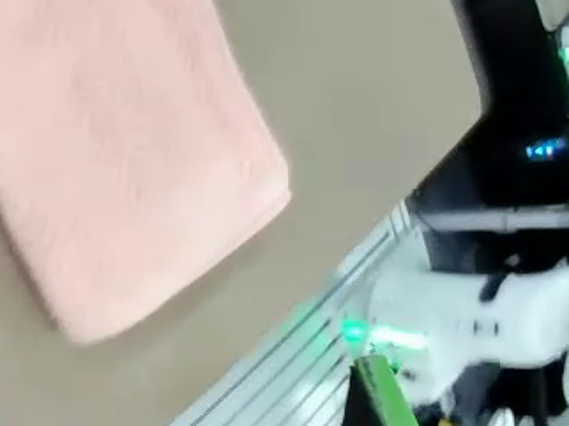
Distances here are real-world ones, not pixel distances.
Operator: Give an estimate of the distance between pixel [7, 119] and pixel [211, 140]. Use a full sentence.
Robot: Pixel [7, 119] and pixel [211, 140] sit about 140 mm from each other.
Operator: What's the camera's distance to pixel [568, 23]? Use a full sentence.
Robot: Pixel [568, 23] sits 1665 mm from the camera.
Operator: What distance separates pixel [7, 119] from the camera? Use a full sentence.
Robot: Along the camera's viewing axis, pixel [7, 119] is 329 mm out.
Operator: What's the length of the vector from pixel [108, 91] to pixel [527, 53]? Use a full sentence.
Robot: A string stretched from pixel [108, 91] to pixel [527, 53] would measure 1938 mm.
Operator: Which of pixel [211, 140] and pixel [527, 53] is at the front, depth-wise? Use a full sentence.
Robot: Comparing how far pixel [211, 140] and pixel [527, 53] are from the camera, the nearer is pixel [211, 140].
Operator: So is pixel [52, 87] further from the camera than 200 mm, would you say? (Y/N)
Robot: Y.
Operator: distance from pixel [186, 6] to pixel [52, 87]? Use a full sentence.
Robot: The real-world distance between pixel [186, 6] and pixel [52, 87] is approximately 111 mm.
